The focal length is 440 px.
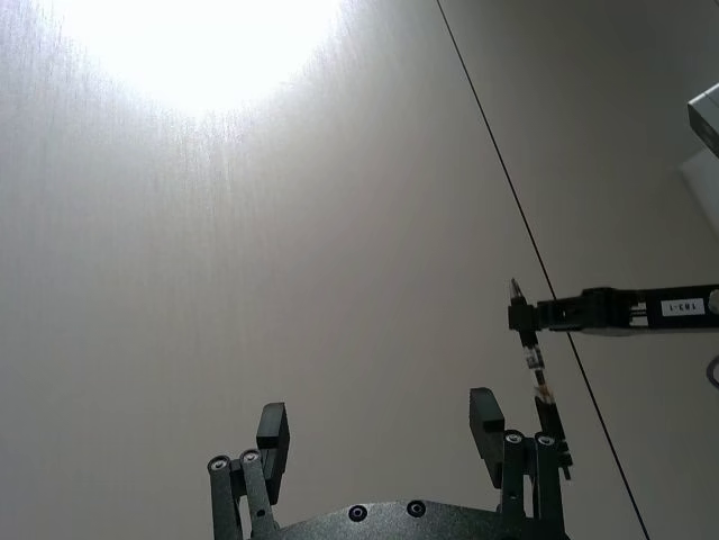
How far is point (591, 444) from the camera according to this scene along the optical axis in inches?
19.41

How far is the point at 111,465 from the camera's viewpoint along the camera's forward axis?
1.130 feet

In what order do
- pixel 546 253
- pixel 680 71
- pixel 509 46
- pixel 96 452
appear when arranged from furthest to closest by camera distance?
pixel 680 71 > pixel 509 46 > pixel 546 253 > pixel 96 452

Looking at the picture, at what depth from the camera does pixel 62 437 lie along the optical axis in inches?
13.52

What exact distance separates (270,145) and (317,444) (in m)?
0.331

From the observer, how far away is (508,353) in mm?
512

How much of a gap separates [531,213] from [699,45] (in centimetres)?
61.2

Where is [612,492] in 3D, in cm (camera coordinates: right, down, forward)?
(27.3, 24.8, 47.5)

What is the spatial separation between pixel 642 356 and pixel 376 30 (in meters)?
0.589

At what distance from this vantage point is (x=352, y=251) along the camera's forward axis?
0.497 meters

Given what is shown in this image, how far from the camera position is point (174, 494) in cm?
34.8

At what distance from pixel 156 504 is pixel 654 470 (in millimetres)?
523

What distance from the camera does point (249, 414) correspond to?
0.394 m

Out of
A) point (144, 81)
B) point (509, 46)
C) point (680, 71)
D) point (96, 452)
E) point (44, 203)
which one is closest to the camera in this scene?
point (96, 452)

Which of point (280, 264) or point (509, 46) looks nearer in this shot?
point (280, 264)

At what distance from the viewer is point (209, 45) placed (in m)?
0.552

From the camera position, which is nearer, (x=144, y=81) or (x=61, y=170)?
(x=61, y=170)

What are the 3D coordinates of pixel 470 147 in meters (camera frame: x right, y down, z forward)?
(0.152, -0.160, 0.615)

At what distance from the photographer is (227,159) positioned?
49.5 cm

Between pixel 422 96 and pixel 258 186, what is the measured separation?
28.8 centimetres

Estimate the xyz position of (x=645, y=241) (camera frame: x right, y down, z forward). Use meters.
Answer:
(0.422, -0.032, 0.652)

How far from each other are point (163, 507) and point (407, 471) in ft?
0.694

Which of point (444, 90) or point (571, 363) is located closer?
point (571, 363)
